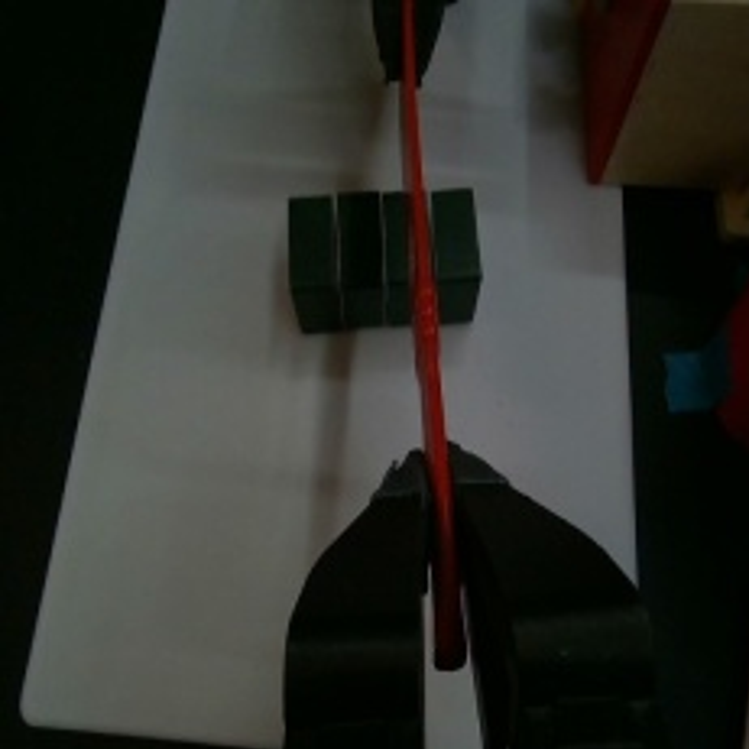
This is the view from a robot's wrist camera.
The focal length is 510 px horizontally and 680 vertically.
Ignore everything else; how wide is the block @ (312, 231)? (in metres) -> 0.021
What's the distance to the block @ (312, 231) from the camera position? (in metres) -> 0.239
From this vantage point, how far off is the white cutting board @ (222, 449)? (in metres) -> 0.256
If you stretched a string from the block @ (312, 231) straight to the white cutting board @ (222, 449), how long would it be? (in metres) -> 0.094
